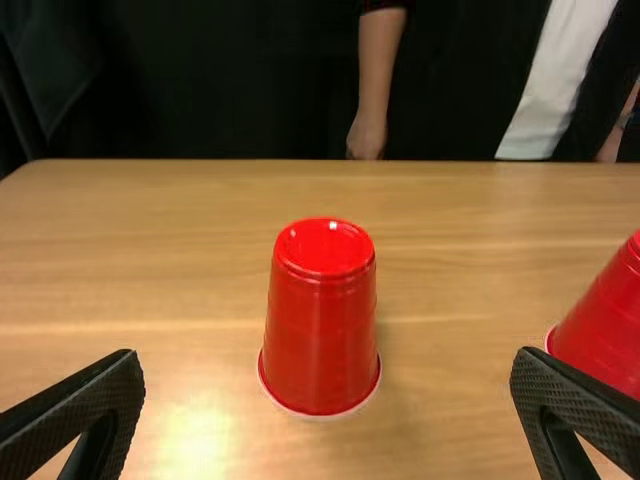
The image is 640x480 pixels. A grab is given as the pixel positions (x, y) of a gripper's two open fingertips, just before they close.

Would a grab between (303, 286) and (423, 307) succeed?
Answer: No

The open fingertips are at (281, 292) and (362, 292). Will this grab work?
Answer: No

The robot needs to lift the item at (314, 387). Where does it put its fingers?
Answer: [[253, 288], [390, 296]]

